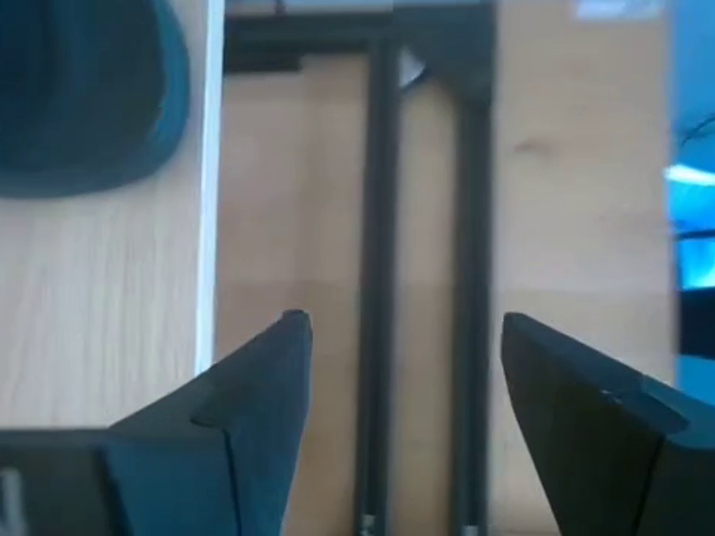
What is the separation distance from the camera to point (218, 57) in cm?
16.9

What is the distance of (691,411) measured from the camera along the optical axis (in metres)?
0.063

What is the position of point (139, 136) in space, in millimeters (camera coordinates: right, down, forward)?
(-67, -40, 147)

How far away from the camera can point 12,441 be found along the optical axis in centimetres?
3.6

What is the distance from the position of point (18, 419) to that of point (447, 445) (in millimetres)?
214

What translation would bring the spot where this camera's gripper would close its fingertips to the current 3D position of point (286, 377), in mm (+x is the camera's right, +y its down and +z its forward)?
(-23, 2, -21)

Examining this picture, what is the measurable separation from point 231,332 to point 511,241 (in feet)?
0.594

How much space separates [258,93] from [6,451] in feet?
1.018

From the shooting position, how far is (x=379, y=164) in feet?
0.985

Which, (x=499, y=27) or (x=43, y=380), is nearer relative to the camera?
(x=43, y=380)

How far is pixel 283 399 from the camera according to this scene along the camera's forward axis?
0.086 m

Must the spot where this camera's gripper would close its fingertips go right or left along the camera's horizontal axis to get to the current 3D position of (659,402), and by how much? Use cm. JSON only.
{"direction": "right", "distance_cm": 3.1}

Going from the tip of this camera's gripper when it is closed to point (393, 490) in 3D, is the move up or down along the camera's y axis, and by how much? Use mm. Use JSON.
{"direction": "down", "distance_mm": 112}

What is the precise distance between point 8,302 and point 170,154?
75 mm

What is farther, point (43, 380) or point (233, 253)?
point (233, 253)

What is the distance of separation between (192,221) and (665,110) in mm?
287

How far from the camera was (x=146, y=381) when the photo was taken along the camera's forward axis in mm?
155

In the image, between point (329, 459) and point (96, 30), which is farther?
point (329, 459)

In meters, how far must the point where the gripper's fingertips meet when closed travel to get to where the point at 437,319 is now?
0.186

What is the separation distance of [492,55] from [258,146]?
15.5 centimetres

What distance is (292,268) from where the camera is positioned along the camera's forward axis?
303mm

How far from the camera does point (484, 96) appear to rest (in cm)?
29.0

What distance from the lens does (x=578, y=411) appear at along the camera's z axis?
74mm

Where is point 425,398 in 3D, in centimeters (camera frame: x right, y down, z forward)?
(4.0, 7.7, 28.7)

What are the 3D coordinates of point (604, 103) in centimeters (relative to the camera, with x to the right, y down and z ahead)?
(15.1, -10.1, 29.4)
